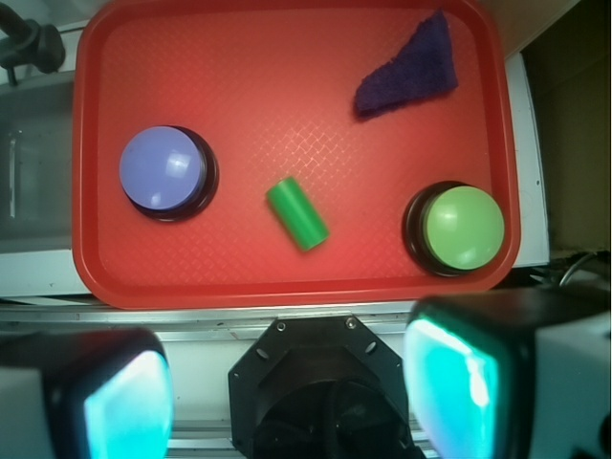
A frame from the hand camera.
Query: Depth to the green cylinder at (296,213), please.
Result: I'd say 27.3 centimeters.
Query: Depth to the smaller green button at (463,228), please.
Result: I'd say 25.6 centimeters.
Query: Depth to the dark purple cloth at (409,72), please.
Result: I'd say 28.0 centimeters.
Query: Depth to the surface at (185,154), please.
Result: I'd say 25.6 centimeters.
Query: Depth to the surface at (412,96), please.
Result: I'd say 28.1 centimeters.
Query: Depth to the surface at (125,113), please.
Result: I'd say 29.0 centimeters.
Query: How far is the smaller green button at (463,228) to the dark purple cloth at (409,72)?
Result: Around 14.9 centimeters.
